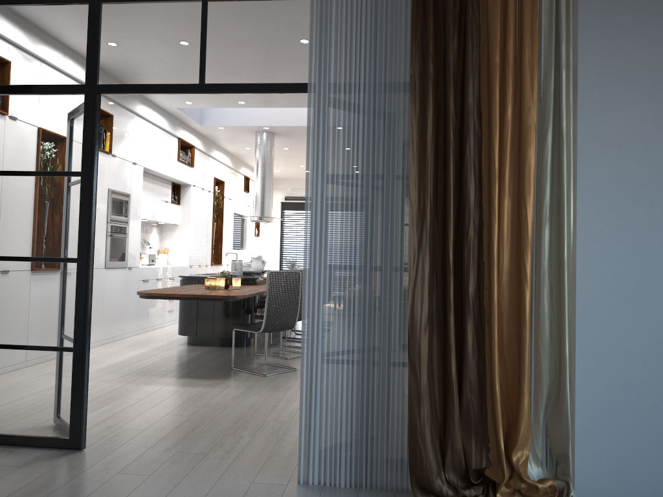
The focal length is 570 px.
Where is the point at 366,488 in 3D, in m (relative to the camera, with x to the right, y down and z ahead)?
(0.17, 1.28, 2.89)

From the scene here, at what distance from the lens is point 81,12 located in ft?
11.3

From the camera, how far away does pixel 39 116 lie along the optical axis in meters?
3.46

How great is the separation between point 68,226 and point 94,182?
0.30 metres

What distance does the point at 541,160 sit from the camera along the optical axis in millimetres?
2849

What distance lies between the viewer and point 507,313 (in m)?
2.81

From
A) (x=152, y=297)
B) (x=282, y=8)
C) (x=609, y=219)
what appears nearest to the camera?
(x=609, y=219)

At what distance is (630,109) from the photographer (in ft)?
9.47

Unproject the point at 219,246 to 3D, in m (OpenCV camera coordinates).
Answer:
(-2.33, 0.27, 11.98)

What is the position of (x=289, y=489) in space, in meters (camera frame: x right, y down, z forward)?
(-0.21, 1.27, 2.84)

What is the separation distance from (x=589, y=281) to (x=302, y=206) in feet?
44.2

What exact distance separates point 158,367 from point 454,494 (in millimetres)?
3924

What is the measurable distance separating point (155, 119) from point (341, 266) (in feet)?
20.8

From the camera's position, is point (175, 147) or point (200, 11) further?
point (175, 147)

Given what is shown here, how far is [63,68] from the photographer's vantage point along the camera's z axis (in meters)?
3.45

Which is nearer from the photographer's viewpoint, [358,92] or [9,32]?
[358,92]

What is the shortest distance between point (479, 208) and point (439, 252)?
294 millimetres

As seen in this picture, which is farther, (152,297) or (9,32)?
(152,297)

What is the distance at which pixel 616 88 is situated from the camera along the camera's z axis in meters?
2.90

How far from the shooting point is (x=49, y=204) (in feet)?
11.2

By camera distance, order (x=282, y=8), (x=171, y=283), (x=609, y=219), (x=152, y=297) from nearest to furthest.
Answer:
(x=609, y=219) → (x=282, y=8) → (x=152, y=297) → (x=171, y=283)

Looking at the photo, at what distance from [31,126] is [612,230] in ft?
10.9

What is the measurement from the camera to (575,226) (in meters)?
2.91
